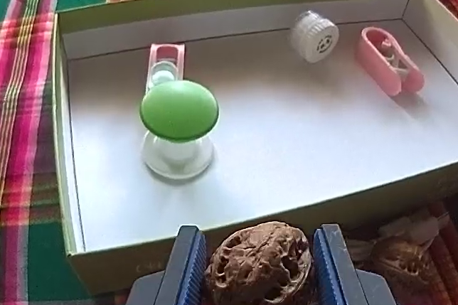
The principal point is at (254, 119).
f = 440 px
1. Tell me the coordinates of the walnut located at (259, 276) in the camera's frame of reference, where the axes are x right, y up, z backward, in inches.
[0.0, -1.4, -3.9]
2. Identify the green disc and give its position relative to the camera as x, y, z in inches, using the axes x right, y up, z backward.
[-1.2, 0.3, -7.0]
